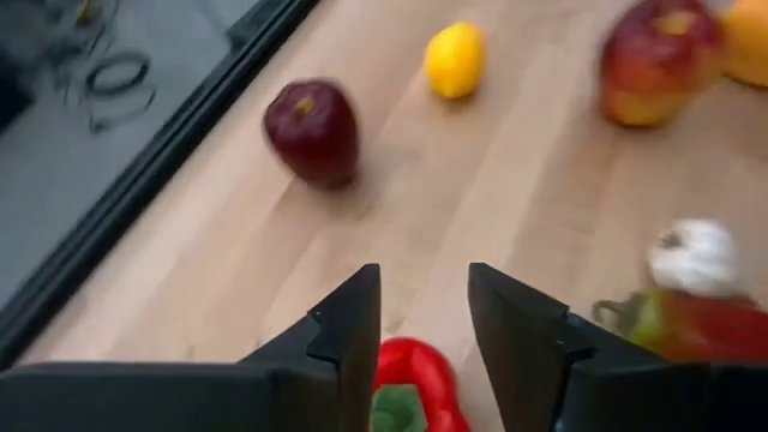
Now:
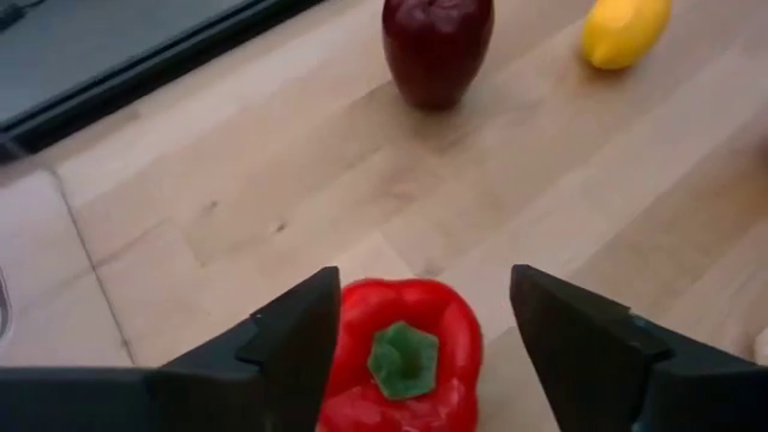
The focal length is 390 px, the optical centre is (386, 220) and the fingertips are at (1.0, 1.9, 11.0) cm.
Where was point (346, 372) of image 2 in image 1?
out of view
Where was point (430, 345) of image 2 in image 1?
[411, 392]
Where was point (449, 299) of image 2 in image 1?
[412, 349]
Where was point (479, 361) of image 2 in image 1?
[455, 389]
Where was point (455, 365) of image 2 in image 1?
[436, 399]
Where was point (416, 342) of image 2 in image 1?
[399, 397]
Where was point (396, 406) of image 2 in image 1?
out of view
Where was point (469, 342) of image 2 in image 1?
[441, 377]
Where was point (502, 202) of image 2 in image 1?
[424, 240]
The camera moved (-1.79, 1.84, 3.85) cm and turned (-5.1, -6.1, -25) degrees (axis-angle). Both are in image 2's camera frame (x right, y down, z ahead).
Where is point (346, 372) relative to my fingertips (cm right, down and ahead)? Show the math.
In image 1: out of view, so can't triangulate
Estimated depth ≈ 14.0 cm
Right of the camera = (x - centre x) · depth / focal length = (346 - 386) · 14.0 / 390 = -1.4 cm
Down from the camera = (y - centre y) · depth / focal length = (372 - 220) · 14.0 / 390 = 5.5 cm
From the fingertips = (right, down, depth) - fingertips = (-1.4, 5.5, 14.0) - (1.0, 1.9, 11.0) = (-2.4, 3.6, 3.0) cm
Would the fingertips close on that exact spot? no
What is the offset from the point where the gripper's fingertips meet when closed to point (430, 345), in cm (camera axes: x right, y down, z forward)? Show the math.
In image 1: (411, 392)
Lens distortion: small
Corrected for the turn = (411, 392) rotated by (5.1, 6.1, 25) degrees = (384, 357)
Shift in x = 384 - 430 = -46 px
Pixels from centre = 384 - 386 = -2 px
Depth = (focal length · move right - pixels from centre · move ahead) / shift = (390 · (-1.79) - (-2) · 3.85) / (-46) = (-698.1 - (-7.7)) / (-46) = -690.4 / (-46) = 15.0 cm
Right of the camera = (x - centre x) · depth / focal length = (430 - 386) · 15.0 / 390 = 1.7 cm
Down from the camera = (y - centre y) · depth / focal length = (345 - 220) · 15.0 / 390 = 4.8 cm
From the fingertips = (right, down, depth) - fingertips = (1.7, 4.8, 15.0) - (1.0, 1.9, 11.0) = (0.7, 2.9, 4.0) cm
Would the fingertips close on that exact spot? no
